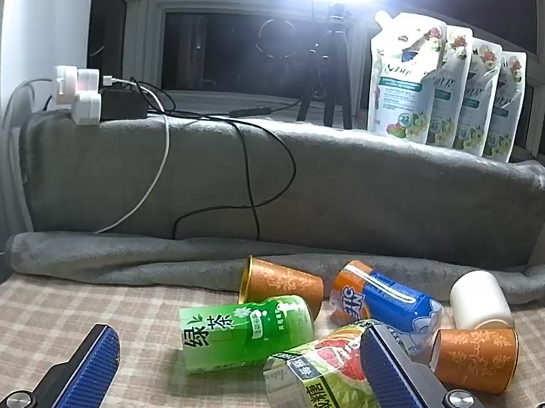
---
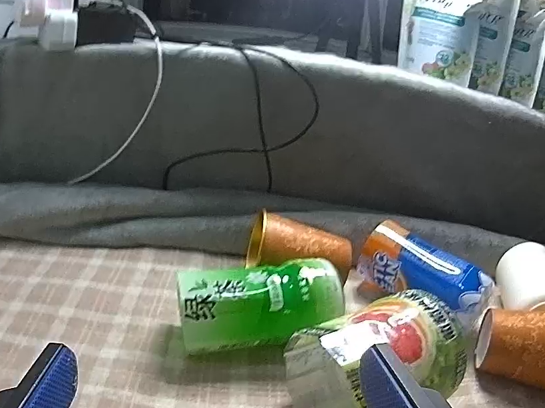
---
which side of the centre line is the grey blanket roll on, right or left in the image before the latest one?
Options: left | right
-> left
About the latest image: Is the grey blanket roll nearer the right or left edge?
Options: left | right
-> right
